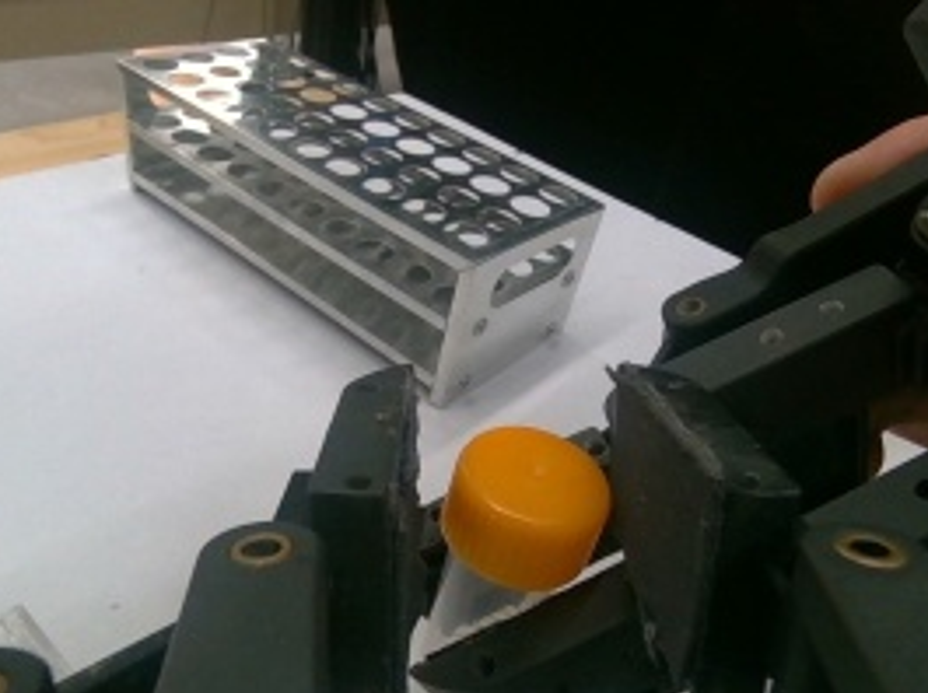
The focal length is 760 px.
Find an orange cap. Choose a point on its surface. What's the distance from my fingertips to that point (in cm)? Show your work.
Where the fingertips would meet: pixel (504, 433), depth ≈ 11.2 cm
Orange cap: pixel (527, 495), depth ≈ 9.2 cm
Forward = object depth - fingertip depth = 9.2 - 11.2 = -2.0 cm
Right of the fingertips ≈ 0.1 cm
Down from the fingertips ≈ 0.7 cm
Straight-line distance = √(forward² + right² + down²) = √((-2.0)² + 0.1² + 0.7²) = 2.1 cm
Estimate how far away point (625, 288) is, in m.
0.45
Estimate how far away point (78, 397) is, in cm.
30.9
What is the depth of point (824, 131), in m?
0.96
